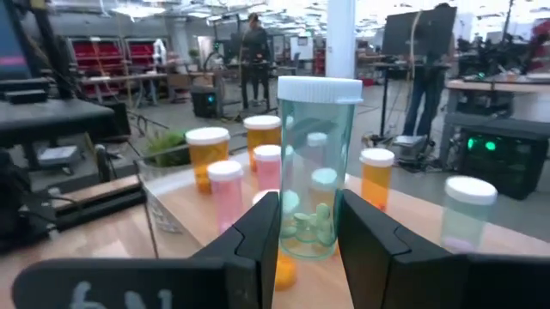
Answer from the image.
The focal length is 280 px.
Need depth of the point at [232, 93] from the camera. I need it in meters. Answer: approx. 5.07 meters
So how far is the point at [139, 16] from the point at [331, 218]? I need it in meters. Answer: approx. 5.87 meters
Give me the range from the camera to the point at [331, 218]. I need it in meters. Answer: approx. 0.10 meters
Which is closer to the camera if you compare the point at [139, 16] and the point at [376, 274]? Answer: the point at [376, 274]
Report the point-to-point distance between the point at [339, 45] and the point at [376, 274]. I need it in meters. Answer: approx. 5.46 meters
